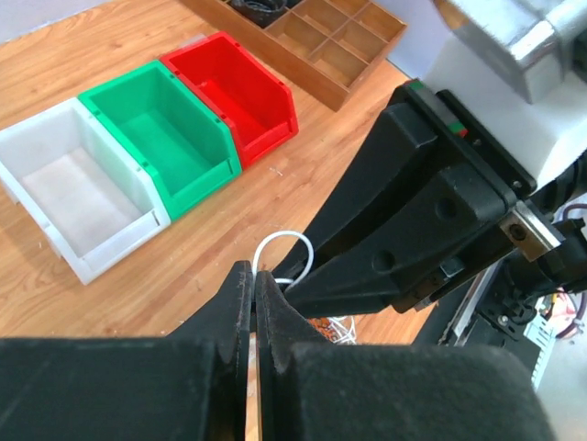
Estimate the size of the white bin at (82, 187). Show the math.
True size ~ 18.5 cm
Opposite edges: (29, 118), (128, 253)
Size in pixels = sqrt((128 - 29)**2 + (253 - 118)**2) = 167 px
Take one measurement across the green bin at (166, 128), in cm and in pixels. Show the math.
True size ~ 18.3 cm
Opposite edges: (125, 75), (213, 191)
Size in pixels = sqrt((213 - 125)**2 + (191 - 75)**2) = 146 px
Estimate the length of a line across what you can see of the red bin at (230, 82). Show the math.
True size ~ 18.3 cm
Opposite edges: (200, 41), (278, 144)
Size in pixels = sqrt((278 - 200)**2 + (144 - 41)**2) = 129 px
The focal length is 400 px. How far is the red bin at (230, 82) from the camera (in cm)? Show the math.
Depth = focal length * true size / size in pixels = 400 * 18.3 / 129 = 56.7 cm
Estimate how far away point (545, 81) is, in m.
0.11
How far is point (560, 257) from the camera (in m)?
0.49
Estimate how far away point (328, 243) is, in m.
0.17
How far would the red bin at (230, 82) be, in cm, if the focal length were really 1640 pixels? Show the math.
Depth = focal length * true size / size in pixels = 1640 * 18.3 / 129 = 232.7 cm
